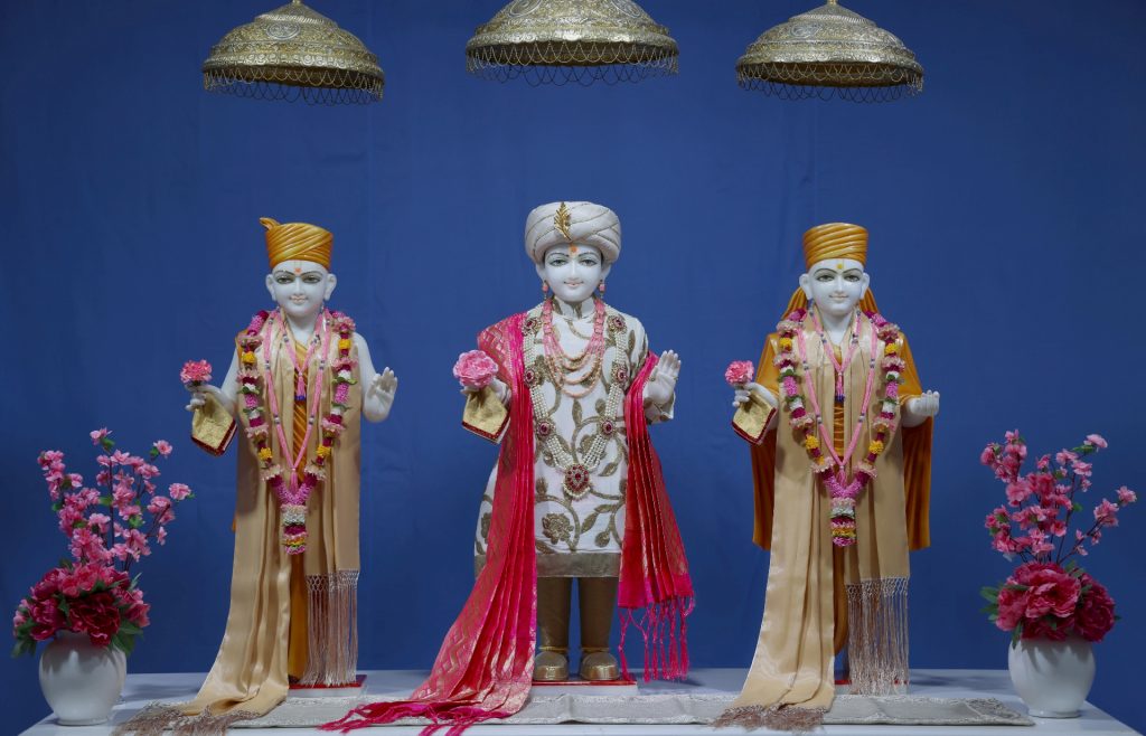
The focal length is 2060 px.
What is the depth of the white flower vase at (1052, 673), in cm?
663.3
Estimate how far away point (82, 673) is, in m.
6.527
